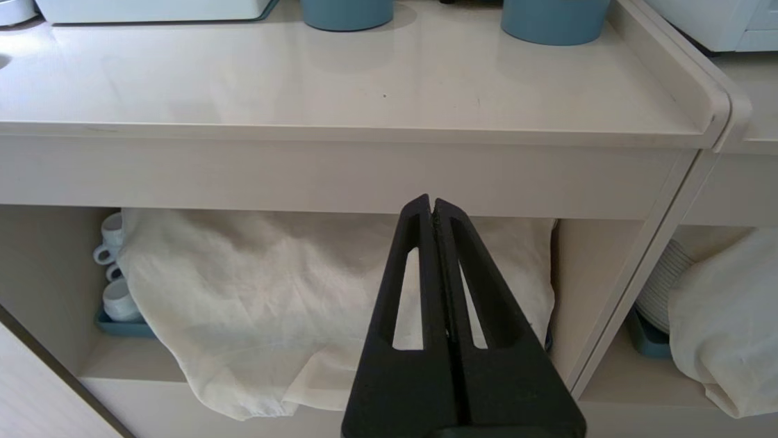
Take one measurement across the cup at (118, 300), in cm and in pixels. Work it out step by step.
Real size ≈ 7.2 cm
Opposite edges: (110, 283), (127, 321)
Size in the image = √((127 − 110)² + (321 − 283)²) = 42 px
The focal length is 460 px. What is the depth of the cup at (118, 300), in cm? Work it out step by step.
Distance = focal length × real size / size in the image = 460 × 7.2 / 42 = 78.9 cm
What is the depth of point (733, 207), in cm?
43.0
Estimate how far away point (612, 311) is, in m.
0.559
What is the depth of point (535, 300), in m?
0.699
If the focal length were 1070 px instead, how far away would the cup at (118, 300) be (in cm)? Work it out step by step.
Distance = focal length × real size / size in the image = 1070 × 7.2 / 42 = 183.4 cm
